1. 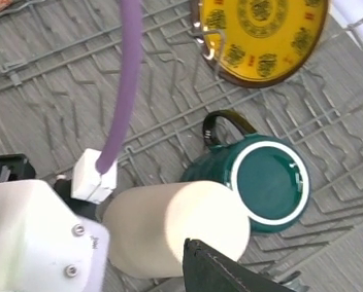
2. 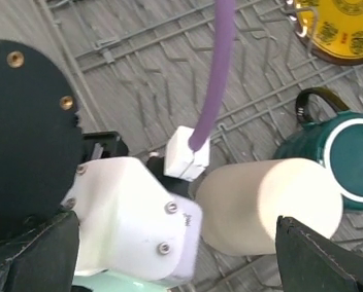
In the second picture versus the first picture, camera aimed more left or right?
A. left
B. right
A
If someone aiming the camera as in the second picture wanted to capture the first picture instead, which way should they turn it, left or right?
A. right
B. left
A
